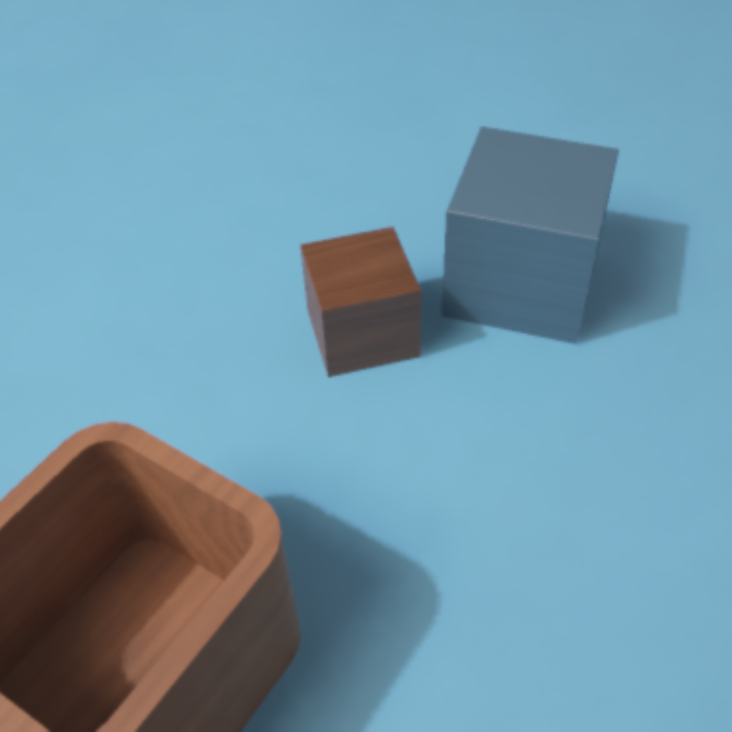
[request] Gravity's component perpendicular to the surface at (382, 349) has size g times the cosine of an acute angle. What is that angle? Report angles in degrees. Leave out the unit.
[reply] 90
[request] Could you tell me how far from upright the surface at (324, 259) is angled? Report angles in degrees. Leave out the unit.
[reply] 90
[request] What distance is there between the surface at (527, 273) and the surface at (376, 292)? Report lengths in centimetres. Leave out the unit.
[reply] 5.5
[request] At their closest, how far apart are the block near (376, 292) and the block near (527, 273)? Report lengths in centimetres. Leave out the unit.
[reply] 1.4
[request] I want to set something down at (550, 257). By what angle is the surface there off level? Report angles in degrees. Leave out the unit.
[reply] 90
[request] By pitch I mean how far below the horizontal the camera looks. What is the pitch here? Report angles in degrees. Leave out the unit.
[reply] 49
